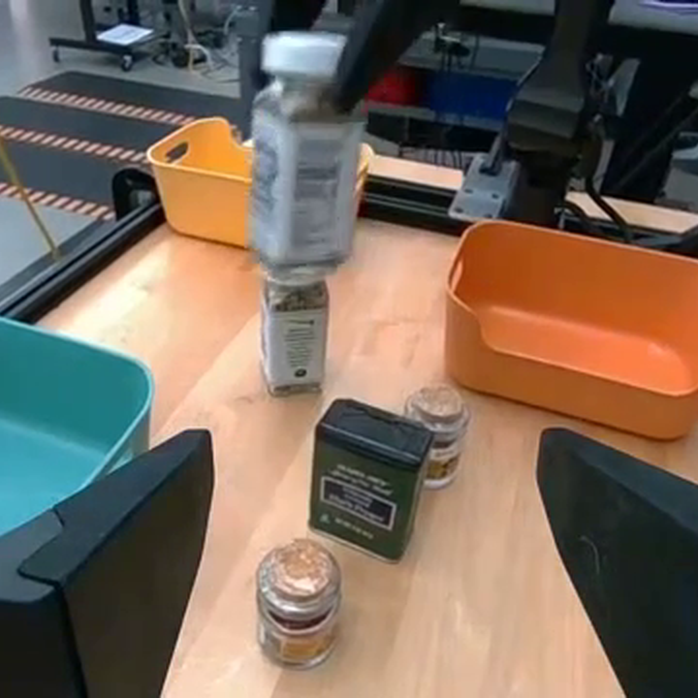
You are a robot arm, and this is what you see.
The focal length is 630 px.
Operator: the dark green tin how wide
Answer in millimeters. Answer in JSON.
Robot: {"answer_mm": 57}
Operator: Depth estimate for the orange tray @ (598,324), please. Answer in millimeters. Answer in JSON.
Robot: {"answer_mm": 534}
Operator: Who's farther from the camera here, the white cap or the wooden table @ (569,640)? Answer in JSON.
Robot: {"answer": "wooden table"}
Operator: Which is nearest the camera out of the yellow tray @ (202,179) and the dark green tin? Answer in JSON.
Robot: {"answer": "dark green tin"}
